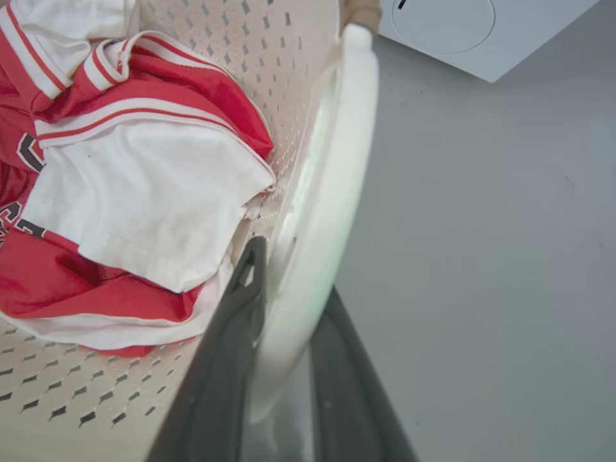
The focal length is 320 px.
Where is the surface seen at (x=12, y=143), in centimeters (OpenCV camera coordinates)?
(-21.4, -6.4, 20.3)

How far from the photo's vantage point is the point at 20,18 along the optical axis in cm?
18.8

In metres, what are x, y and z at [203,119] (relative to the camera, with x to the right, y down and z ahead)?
(-0.074, -0.079, 0.214)

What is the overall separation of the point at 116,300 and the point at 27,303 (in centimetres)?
5.5

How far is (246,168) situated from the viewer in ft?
0.724

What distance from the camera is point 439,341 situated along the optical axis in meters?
0.289

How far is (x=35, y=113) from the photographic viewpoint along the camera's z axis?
0.195 meters

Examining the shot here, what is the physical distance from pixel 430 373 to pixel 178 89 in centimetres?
30.8

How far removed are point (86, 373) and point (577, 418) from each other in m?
0.401

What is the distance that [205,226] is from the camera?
0.697 ft

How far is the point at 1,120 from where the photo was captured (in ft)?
0.665

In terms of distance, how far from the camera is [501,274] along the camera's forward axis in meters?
0.305

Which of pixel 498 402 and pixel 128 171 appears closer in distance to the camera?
pixel 128 171

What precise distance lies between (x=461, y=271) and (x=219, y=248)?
21.7cm

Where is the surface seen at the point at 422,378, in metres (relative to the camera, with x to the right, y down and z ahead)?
(0.097, 0.126, 0.282)

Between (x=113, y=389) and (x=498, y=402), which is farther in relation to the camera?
(x=498, y=402)

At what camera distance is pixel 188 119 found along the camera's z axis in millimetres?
210

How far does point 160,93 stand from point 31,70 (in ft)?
0.289

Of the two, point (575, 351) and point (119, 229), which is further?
point (575, 351)

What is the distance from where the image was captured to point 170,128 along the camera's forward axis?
0.207m

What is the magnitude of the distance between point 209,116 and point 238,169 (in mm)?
43
